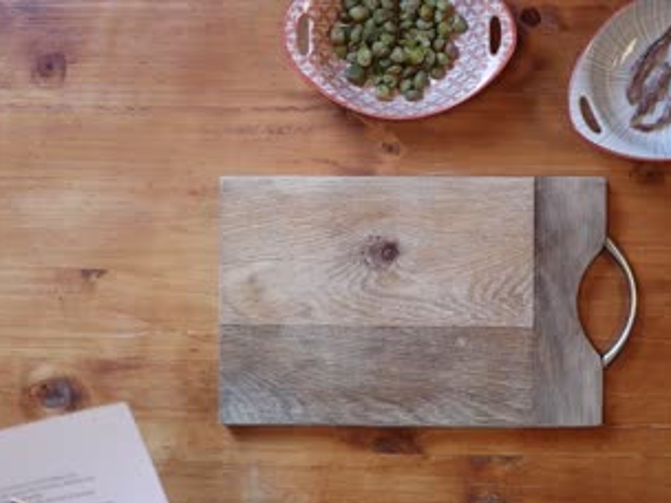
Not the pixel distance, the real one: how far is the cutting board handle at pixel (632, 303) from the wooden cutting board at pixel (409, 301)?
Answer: Around 19.0 centimeters.
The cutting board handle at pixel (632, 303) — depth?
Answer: Around 118.0 centimeters.
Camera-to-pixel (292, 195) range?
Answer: Around 117.7 centimeters.
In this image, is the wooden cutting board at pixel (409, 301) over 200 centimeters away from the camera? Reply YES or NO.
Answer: NO.
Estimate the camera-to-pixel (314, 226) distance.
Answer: Around 117.7 centimeters.
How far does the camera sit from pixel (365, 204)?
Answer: Around 117.5 centimeters.
